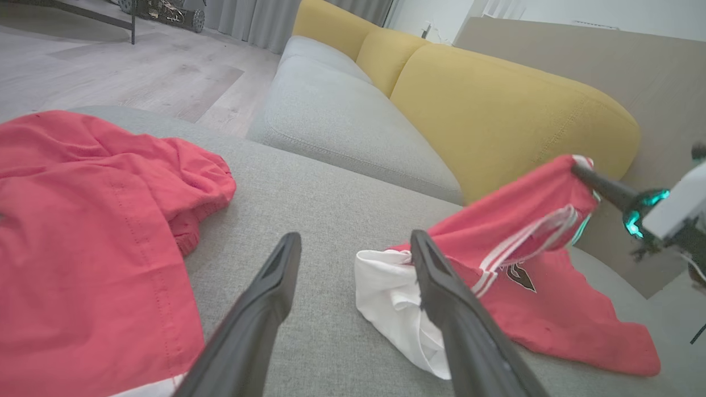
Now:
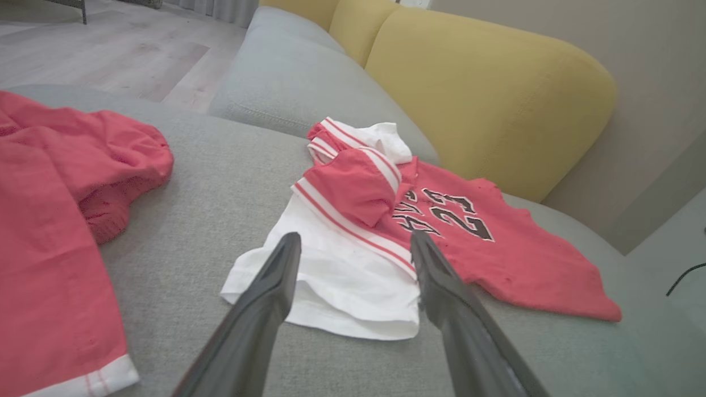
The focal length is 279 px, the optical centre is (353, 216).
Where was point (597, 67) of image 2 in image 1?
[621, 112]
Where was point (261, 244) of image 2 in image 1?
[309, 268]
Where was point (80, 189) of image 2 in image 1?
[169, 212]
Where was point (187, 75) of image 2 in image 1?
[223, 96]
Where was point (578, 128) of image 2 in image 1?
[602, 169]
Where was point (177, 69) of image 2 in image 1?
[214, 90]
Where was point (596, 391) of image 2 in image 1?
out of view
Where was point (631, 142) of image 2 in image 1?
[654, 185]
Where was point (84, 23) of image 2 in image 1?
[132, 42]
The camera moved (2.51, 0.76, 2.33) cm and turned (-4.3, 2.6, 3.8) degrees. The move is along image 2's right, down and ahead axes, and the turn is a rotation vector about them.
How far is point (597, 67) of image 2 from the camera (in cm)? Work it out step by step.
In image 1: (621, 112)
Lens distortion: too large to triangulate
Depth by eye ~ 59.7 cm
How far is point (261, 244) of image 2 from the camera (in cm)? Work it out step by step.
In image 1: (309, 268)
Lens distortion: small
Corrected for the turn = (309, 268) rotated by (4.3, -2.6, -3.8) degrees = (299, 250)
Disparity in x = 299 - 261 = 38 px
Pixels from centre = 299 - 353 = -54 px
Depth = (focal length * move right - pixels from centre * move ahead) / disparity = (279 * 2.51 - (-54) * 2.33) / 38 = (700.29 - (-125.82)) / 38 = 826.11 / 38 = 21.7 cm
